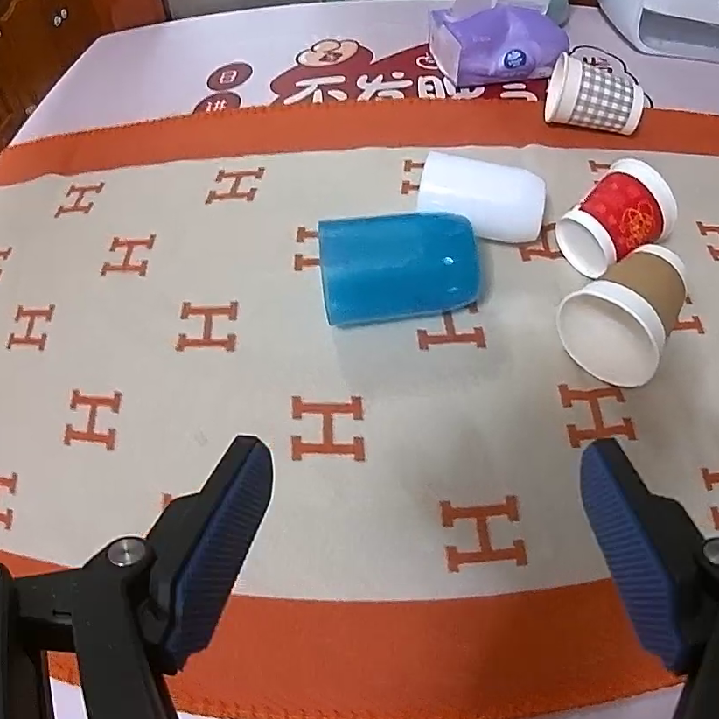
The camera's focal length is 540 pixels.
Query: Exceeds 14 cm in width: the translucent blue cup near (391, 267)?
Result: nope
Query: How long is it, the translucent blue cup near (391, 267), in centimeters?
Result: It measures roughly 10.8 cm.
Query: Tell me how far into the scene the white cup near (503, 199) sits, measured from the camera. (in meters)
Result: It's 0.391 m away.
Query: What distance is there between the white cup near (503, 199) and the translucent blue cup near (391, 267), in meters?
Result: Roughly 0.103 m in a straight line.
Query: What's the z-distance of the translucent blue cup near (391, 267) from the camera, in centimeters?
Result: Somewhere near 35.3 cm.
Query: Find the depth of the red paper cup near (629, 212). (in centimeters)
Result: Roughly 38.1 cm.
